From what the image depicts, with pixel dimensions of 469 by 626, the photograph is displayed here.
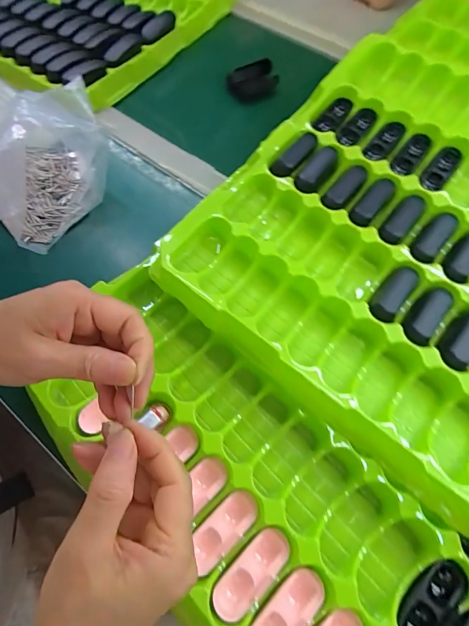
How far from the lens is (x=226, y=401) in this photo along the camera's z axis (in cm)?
33.5

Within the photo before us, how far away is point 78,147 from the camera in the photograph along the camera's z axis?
1.351 feet

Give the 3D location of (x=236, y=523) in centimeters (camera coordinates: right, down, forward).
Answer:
(-0.2, 15.1, 28.1)

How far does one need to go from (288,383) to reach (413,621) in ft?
0.556

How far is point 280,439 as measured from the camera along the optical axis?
1.061 feet

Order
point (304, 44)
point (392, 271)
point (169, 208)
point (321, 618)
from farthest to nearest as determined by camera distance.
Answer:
point (304, 44) → point (169, 208) → point (392, 271) → point (321, 618)

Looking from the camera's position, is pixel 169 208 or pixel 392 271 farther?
pixel 169 208

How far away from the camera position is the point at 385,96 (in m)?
0.454

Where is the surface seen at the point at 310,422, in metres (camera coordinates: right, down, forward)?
(0.056, 0.086, 0.317)

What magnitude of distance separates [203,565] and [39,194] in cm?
38.5

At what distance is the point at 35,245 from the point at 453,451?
0.414 meters

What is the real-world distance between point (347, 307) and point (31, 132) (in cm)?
38.9

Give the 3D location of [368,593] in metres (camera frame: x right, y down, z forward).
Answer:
(0.090, 0.198, 0.294)

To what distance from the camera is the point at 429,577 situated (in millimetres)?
292

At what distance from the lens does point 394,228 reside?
1.279 ft

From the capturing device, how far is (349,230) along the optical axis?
37.1 centimetres

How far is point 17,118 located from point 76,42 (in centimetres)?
25.9

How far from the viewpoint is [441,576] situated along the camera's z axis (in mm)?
295

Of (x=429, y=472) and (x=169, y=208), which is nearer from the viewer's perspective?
(x=429, y=472)

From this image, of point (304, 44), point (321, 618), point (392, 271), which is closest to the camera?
point (321, 618)

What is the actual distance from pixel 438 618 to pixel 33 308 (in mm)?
329

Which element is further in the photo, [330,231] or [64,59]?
[64,59]

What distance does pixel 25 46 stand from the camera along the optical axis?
448 millimetres
